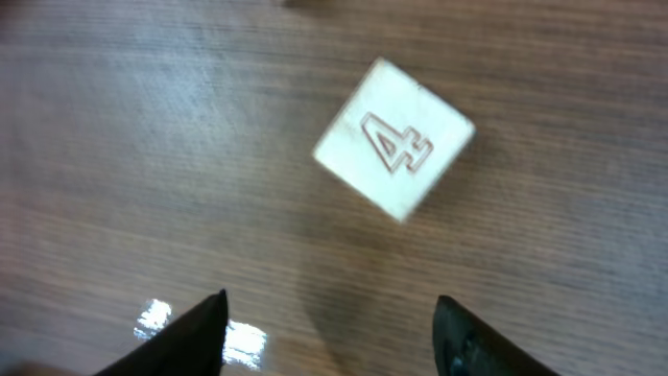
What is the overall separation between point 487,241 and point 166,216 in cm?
11.8

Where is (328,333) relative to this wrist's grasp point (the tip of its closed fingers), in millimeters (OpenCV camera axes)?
(-1, 20, 31)

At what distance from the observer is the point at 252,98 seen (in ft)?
0.40

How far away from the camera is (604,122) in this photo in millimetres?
104

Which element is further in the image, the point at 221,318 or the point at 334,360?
the point at 334,360

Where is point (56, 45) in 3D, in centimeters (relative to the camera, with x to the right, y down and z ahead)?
(-10.7, -5.5, 13.1)

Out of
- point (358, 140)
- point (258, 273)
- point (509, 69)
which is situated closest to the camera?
point (358, 140)

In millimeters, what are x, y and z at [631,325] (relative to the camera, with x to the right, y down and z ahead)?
(97, 45, 108)

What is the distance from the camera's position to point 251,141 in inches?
4.82

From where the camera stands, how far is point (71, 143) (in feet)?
0.44

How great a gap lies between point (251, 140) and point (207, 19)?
4.6 centimetres

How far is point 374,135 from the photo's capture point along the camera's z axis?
85 millimetres

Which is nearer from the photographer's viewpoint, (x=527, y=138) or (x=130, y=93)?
(x=527, y=138)

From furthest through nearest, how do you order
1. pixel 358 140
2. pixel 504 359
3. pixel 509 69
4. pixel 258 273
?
pixel 258 273 > pixel 509 69 > pixel 358 140 > pixel 504 359

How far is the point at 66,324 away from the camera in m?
0.14

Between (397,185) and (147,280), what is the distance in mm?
110

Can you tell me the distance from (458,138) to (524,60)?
0.154 feet

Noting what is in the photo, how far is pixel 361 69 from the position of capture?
0.11m

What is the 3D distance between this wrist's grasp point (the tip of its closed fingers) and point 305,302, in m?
0.03

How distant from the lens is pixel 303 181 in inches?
4.75

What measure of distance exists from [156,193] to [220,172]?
0.094ft

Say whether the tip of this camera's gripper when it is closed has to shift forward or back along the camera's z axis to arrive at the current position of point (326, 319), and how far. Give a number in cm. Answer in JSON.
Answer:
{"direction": "forward", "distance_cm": 3.0}

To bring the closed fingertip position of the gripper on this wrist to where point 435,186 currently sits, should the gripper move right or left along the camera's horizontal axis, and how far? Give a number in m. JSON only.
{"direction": "right", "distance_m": 0.035}

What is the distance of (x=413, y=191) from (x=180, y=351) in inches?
2.45

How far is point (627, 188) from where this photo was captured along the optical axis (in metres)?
0.10

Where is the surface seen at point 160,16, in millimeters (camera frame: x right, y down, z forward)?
(-63, -63, 123)
